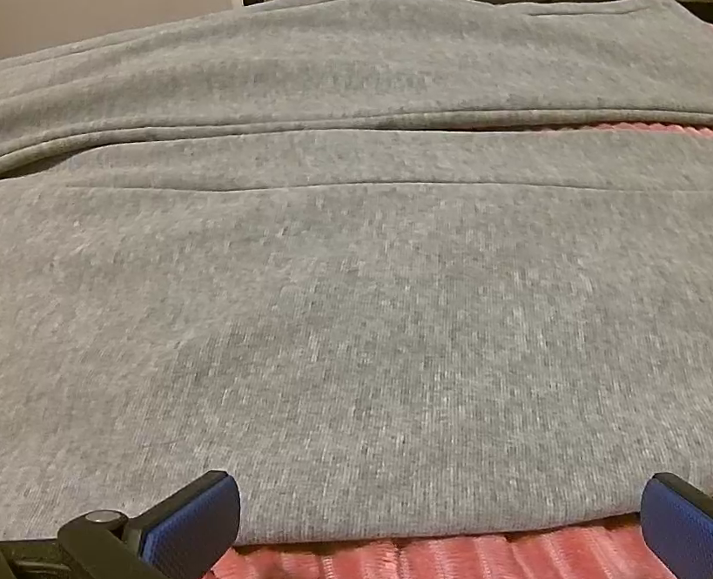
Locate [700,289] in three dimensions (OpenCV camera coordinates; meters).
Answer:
(0.153, -0.002, 0.263)

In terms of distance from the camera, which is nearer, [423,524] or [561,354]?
[423,524]

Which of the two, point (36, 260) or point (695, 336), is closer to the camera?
point (695, 336)

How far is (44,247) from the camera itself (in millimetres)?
291

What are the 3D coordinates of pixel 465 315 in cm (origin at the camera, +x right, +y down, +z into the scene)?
(4.4, 1.0, 26.0)

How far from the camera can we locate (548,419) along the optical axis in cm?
21.9

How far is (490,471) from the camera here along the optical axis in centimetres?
20.6

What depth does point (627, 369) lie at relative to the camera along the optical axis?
232mm

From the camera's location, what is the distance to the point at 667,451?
20.1cm

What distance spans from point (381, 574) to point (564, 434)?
79 mm

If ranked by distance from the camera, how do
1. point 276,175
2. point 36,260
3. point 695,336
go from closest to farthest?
point 695,336 < point 36,260 < point 276,175

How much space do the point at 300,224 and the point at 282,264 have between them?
0.093 ft

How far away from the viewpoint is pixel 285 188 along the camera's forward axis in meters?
0.33

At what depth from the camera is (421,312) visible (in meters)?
0.26

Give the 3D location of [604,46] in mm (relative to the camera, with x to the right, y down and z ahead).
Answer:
(199, -205, 487)

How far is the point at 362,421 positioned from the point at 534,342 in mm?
75

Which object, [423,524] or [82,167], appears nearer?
[423,524]

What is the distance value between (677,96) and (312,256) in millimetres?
316

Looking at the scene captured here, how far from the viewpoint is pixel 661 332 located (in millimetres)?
245

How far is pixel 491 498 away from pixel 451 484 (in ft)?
0.04

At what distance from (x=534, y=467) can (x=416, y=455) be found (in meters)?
0.04

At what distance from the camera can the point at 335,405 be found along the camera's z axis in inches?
9.09

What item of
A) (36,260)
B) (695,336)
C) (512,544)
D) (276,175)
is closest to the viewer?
(512,544)
